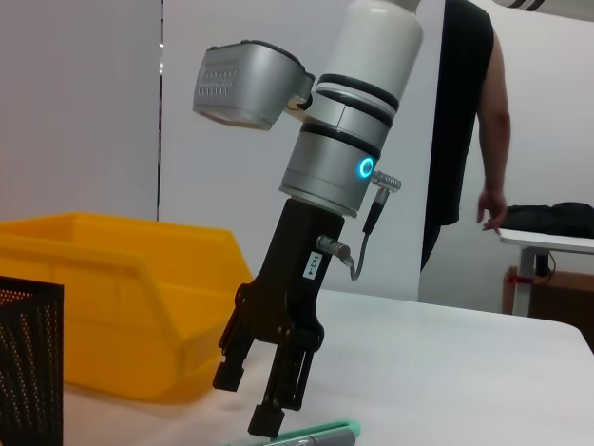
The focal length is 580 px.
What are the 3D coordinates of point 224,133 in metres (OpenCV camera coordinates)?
(-0.105, -0.130, 0.843)

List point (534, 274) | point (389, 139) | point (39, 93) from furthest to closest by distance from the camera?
1. point (534, 274)
2. point (389, 139)
3. point (39, 93)

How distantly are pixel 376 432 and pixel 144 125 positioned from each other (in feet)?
1.861

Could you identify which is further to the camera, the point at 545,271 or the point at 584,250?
the point at 545,271

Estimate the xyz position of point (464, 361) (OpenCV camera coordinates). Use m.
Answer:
(0.166, 0.138, 0.579)

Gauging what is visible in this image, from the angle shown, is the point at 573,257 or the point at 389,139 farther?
the point at 573,257

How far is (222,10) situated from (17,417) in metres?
0.638

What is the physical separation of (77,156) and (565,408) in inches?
22.80

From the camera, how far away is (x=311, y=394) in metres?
0.485

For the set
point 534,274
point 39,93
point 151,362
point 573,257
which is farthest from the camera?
point 573,257

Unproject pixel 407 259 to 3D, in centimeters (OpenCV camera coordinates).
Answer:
(15.3, 5.0, 80.6)

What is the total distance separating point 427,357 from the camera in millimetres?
585

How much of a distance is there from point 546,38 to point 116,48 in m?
2.211

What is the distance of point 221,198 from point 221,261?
33.1 centimetres

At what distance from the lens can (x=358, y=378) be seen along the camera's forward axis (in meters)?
0.522

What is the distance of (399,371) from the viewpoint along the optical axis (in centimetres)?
54.5

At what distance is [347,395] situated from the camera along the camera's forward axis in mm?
486

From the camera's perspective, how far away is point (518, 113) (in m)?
2.527

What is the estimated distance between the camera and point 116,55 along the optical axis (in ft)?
2.460

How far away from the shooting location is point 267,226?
0.847 meters

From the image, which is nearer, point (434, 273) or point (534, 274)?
point (534, 274)

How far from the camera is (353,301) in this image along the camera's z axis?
0.765 metres

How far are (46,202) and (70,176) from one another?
4.9 centimetres
